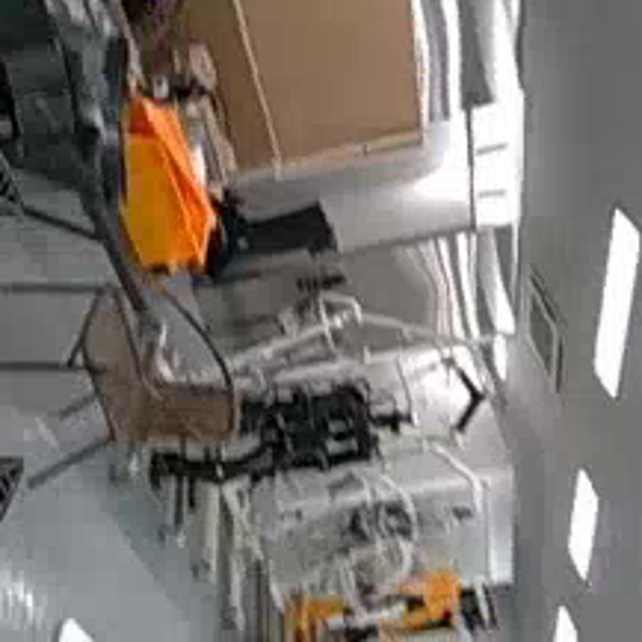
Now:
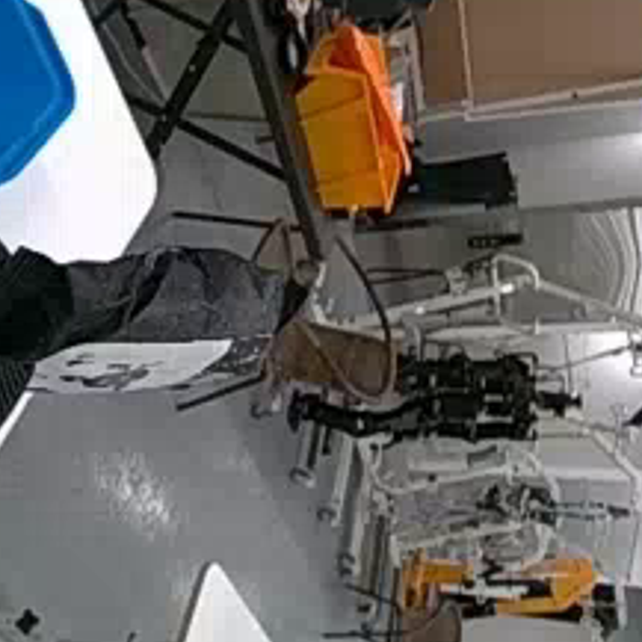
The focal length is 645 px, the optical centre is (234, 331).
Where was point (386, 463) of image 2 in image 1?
[254, 508]
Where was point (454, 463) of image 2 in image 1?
[317, 497]
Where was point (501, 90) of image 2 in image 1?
[302, 148]
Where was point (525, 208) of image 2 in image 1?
[344, 251]
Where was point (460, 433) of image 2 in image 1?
[311, 463]
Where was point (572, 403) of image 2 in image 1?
[404, 420]
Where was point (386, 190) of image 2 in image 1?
[197, 243]
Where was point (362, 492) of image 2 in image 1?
[235, 540]
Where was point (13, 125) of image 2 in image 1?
out of view
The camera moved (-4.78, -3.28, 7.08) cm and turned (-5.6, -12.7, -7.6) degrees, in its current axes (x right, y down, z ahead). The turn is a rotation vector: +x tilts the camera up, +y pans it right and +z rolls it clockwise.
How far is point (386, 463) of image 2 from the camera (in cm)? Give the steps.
Match in image 1: (254, 508)
Lens distortion: small
With the camera's turn undone = (254, 508) rotated by (5.6, 12.7, 7.6) degrees = (378, 456)
Parallax in x = 378 − 386 = -8 px, too small to triangulate
Depth by eye ≈ 502.0 cm
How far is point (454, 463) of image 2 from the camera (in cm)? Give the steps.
Match in image 1: (317, 497)
Lens distortion: small
With the camera's turn undone = (317, 497) rotated by (5.6, 12.7, 7.6) degrees = (446, 457)
Parallax in x = 446 − 454 = -8 px, too small to triangulate
Depth by eye ≈ 504.4 cm
